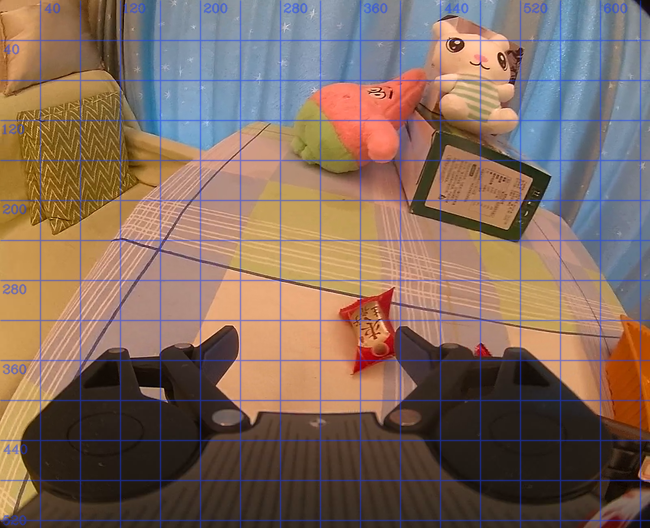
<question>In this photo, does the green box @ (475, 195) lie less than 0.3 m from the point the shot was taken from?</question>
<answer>no</answer>
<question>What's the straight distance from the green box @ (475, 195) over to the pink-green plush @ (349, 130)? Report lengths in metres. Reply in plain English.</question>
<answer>The distance of the green box @ (475, 195) from the pink-green plush @ (349, 130) is about 0.200 m.</answer>
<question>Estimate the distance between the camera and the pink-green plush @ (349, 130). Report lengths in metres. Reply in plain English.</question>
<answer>From where the picture was taken, the pink-green plush @ (349, 130) is about 0.401 m away.</answer>
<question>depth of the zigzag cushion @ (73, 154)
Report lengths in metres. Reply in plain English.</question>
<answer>The camera sees the zigzag cushion @ (73, 154) at a depth of 0.670 m.</answer>
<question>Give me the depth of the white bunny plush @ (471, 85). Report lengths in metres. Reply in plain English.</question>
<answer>From the viewpoint of this photo, the white bunny plush @ (471, 85) is 0.322 m away.</answer>
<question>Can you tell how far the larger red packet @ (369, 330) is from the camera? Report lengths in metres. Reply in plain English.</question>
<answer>The range from the camera to the larger red packet @ (369, 330) is 0.218 m.</answer>
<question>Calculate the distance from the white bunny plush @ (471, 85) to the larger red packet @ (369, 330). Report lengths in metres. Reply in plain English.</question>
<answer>The estimated distance from the larger red packet @ (369, 330) to the white bunny plush @ (471, 85) is 0.346 m.</answer>
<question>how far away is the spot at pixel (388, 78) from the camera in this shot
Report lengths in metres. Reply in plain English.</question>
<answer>The distance from the camera to the spot at pixel (388, 78) is 0.656 m.</answer>
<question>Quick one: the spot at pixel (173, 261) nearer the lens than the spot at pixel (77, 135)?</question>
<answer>yes</answer>
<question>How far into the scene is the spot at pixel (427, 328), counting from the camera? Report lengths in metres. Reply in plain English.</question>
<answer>From the look of it, the spot at pixel (427, 328) is 0.261 m from the camera.</answer>
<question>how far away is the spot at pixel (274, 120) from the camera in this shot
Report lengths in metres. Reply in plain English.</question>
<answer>Along the camera's viewing axis, the spot at pixel (274, 120) is 0.815 m out.</answer>
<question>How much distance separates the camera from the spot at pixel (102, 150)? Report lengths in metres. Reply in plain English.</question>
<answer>From the look of it, the spot at pixel (102, 150) is 0.767 m from the camera.</answer>
